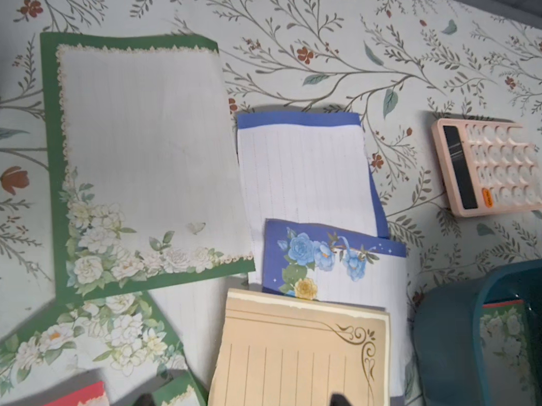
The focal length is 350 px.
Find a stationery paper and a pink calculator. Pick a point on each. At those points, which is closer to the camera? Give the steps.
Stationery paper: pixel (145, 172), depth ≈ 23.5 cm
Pink calculator: pixel (486, 151), depth ≈ 32.6 cm
Comparison: 23.5 < 32.6
Closer: stationery paper
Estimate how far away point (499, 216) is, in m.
0.34
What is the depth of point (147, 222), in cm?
22.7
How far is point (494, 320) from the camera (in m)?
0.30
